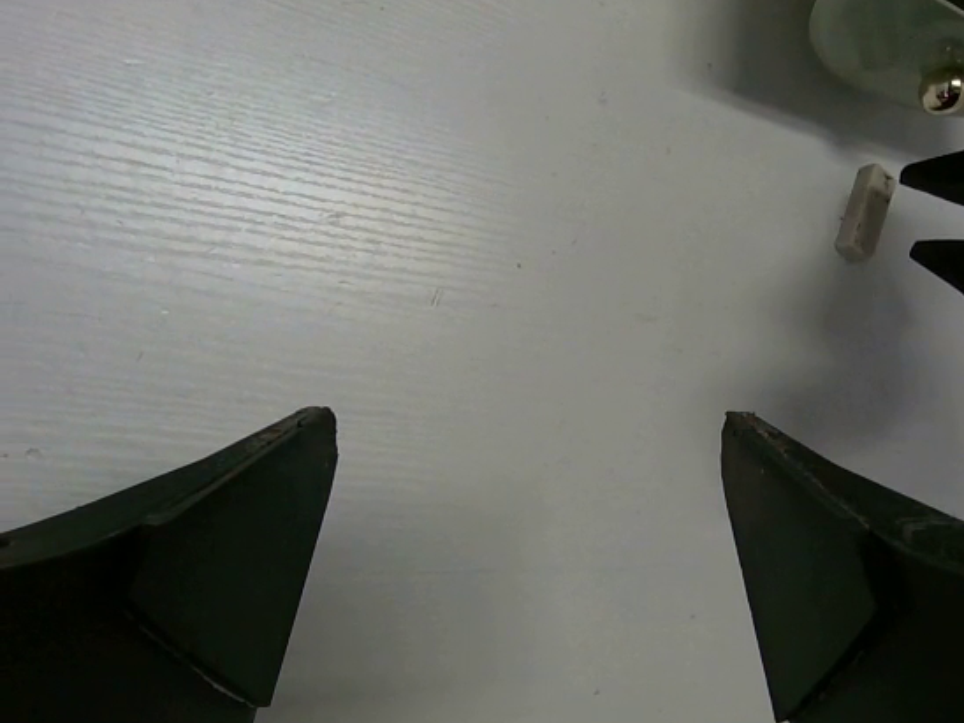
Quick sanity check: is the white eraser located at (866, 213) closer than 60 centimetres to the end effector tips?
Yes

